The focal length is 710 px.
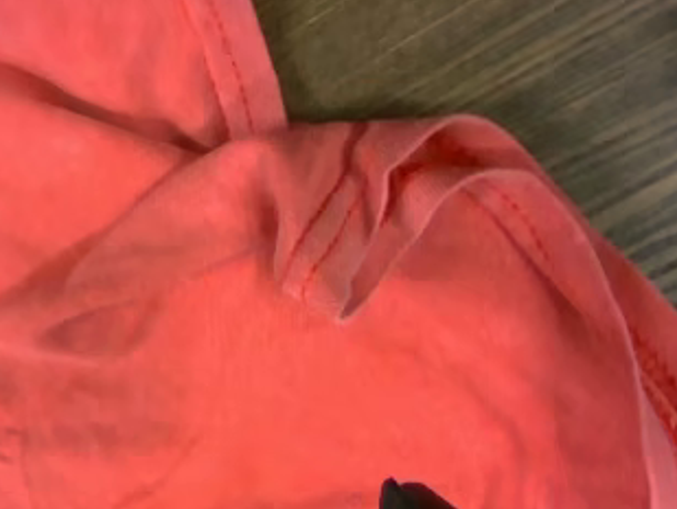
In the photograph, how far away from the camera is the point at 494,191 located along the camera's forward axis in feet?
0.530

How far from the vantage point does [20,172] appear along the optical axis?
0.613 ft

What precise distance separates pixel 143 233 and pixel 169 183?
0.016 m

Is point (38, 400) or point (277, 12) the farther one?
point (38, 400)

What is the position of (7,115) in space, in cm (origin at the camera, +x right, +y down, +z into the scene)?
(-9.2, -3.9, 18.5)

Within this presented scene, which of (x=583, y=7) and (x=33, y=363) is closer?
(x=583, y=7)

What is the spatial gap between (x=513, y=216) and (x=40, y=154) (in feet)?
0.400

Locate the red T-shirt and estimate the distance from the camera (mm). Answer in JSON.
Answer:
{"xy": [382, 277], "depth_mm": 162}

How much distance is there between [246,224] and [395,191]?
3.9 cm

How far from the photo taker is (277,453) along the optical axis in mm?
186

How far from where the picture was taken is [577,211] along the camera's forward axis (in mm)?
165

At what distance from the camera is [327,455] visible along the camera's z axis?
0.184 m

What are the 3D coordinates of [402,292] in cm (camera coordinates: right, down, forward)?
(1.4, 0.9, 17.3)

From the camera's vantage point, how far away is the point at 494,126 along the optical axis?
0.160m

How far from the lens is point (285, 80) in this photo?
0.572 ft

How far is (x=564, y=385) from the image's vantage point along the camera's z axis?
171 millimetres

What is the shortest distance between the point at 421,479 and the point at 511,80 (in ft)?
0.317
